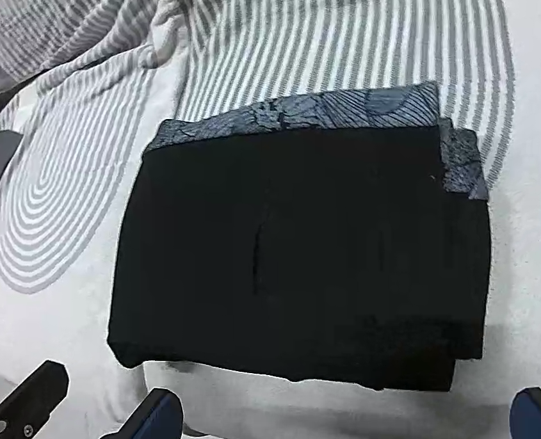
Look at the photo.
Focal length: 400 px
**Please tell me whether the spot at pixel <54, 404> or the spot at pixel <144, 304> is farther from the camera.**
the spot at pixel <144, 304>

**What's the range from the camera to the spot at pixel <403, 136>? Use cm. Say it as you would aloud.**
twenty-four centimetres

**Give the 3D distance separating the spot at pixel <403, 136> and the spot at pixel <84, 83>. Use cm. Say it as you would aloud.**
fifty-one centimetres

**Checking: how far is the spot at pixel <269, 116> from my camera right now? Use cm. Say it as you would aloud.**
twenty-eight centimetres

